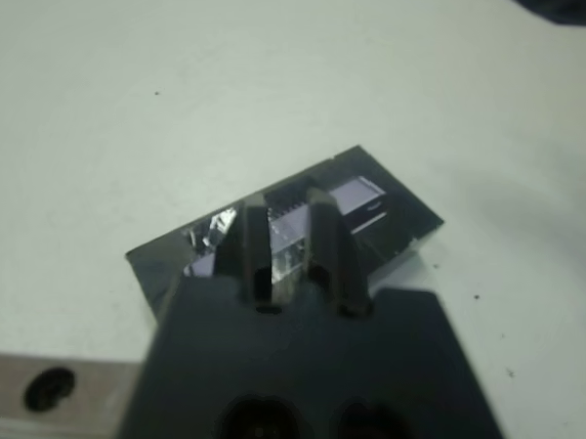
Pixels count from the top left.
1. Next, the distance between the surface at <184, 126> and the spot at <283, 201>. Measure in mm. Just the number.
96
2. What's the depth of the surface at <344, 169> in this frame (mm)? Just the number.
157
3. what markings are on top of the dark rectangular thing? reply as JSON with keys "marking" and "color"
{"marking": "long band along the middle", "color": "pale purple"}
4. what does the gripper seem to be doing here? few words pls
reaching down to pick up a box
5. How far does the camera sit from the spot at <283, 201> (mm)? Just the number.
141
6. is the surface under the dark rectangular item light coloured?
Yes, it's a whitish surface.
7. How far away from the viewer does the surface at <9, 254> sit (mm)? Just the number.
133
